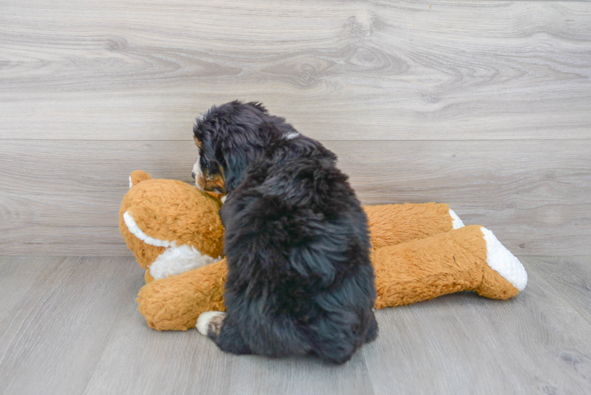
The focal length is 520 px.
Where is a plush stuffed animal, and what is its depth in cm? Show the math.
Position in the image: (397, 252)
Opposite edges: (128, 246), (520, 264)
Span in pixels = √((520 - 128)² + (264 - 246)²) = 392 px
Physical span ≈ 53.0 cm
Depth = focal length × physical span / span in pixels = 520 × 53.0 / 392 = 70.3 cm
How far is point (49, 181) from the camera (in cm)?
80.7
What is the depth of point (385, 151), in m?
0.810
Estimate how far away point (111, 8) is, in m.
0.738
